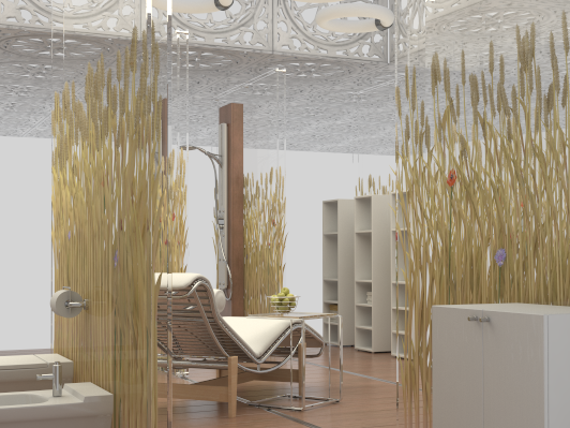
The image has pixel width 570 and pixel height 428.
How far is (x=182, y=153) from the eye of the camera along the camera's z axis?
285 inches

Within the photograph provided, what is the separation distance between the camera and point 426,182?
12.9 ft

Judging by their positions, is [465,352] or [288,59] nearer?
[465,352]

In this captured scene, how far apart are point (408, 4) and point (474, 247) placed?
45.1 inches

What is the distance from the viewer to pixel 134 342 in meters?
3.31

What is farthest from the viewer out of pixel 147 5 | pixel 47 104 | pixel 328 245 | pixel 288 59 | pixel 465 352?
pixel 47 104

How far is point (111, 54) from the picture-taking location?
12.0ft

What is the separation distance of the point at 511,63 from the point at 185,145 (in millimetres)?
4083

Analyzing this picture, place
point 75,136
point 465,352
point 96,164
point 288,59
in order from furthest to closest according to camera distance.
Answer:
point 288,59
point 75,136
point 96,164
point 465,352

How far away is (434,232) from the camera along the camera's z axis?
152 inches

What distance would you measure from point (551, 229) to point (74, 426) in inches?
73.4

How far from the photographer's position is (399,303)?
162 inches

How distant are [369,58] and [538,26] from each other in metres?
6.12

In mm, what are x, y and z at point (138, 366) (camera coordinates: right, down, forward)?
(-498, 520, 3251)

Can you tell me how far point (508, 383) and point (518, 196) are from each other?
0.81 m

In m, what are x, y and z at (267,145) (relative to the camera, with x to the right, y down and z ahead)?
(-0.16, -0.63, 8.81)

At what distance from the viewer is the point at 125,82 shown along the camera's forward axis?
136 inches

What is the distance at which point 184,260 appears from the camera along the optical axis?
23.5 ft

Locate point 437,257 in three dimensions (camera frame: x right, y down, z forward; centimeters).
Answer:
(62, 18, 383)

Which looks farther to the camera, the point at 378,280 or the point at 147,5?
the point at 378,280

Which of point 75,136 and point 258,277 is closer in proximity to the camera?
point 75,136

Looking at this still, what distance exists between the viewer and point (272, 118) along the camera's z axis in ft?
28.6

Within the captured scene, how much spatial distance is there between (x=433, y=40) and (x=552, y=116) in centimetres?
85
